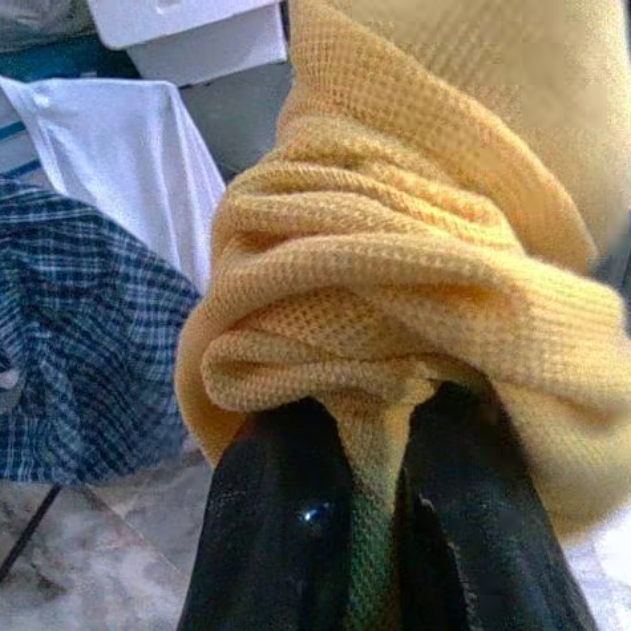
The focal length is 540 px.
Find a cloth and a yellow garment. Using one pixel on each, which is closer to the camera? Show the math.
Cloth: pixel (63, 302), depth: about 54.5 cm
Yellow garment: pixel (432, 206), depth: about 6.7 cm
Compare the depths: 6.7 < 54.5
Closer: yellow garment
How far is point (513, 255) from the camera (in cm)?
7.0
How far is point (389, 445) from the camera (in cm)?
6.7
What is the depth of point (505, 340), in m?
0.061
